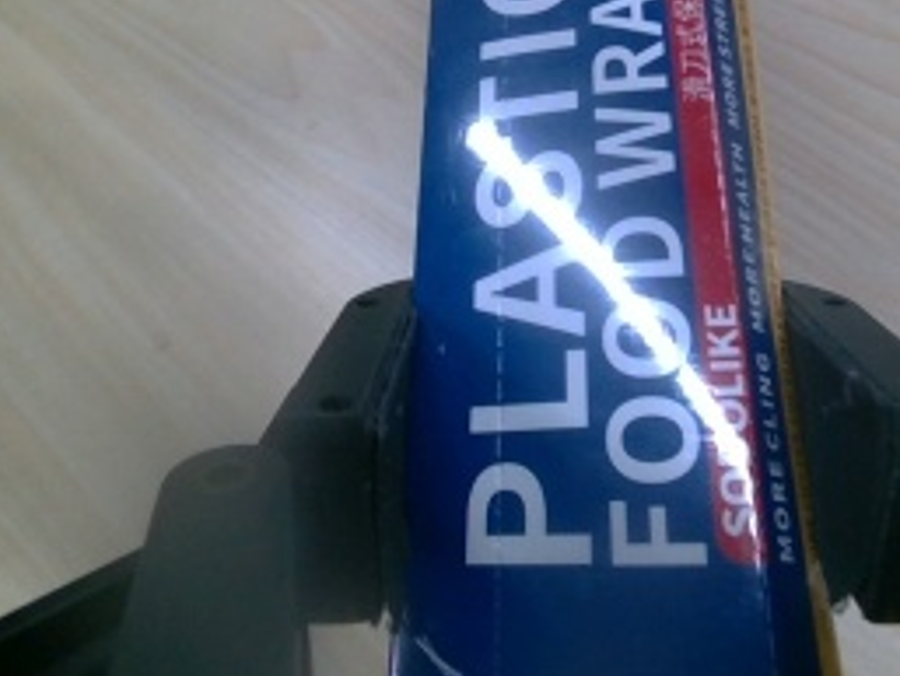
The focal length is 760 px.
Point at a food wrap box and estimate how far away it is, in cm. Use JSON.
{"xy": [611, 597], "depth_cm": 6.7}
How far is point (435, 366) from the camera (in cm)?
7.8
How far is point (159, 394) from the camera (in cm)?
22.3
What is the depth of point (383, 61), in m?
0.263
